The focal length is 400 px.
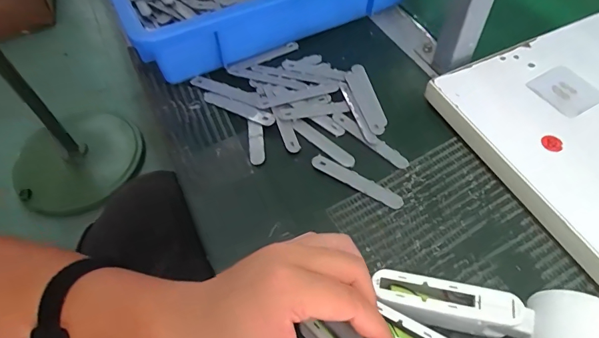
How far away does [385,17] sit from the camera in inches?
21.26

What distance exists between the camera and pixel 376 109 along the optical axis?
1.415 ft

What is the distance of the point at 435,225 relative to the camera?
368mm

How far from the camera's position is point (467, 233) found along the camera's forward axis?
361 mm

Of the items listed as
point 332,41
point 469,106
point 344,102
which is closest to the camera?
point 469,106

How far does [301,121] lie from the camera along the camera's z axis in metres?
0.431

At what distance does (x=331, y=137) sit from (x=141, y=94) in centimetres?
128.9

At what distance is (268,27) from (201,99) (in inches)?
4.42

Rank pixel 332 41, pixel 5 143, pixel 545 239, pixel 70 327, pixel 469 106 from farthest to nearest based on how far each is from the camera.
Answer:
pixel 5 143 > pixel 332 41 > pixel 469 106 > pixel 545 239 > pixel 70 327

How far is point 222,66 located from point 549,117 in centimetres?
35.4

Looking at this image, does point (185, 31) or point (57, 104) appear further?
point (57, 104)

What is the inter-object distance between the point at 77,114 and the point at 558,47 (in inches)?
60.44

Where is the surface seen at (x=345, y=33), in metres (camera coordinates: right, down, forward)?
(0.060, -0.175, 0.522)

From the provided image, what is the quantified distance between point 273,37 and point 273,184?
0.627 feet

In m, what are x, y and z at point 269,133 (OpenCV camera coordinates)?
(-0.032, -0.038, 0.428)

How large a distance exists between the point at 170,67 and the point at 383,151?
0.820 feet

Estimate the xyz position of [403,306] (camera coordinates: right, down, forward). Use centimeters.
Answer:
(7.4, 9.8, 28.7)

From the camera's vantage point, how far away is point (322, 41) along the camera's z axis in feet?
1.697

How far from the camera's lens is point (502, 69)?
0.430 m

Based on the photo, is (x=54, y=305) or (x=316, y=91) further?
(x=316, y=91)

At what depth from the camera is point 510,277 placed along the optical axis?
33.7 cm

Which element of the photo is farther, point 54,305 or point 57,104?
point 57,104

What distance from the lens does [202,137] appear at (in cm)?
43.7
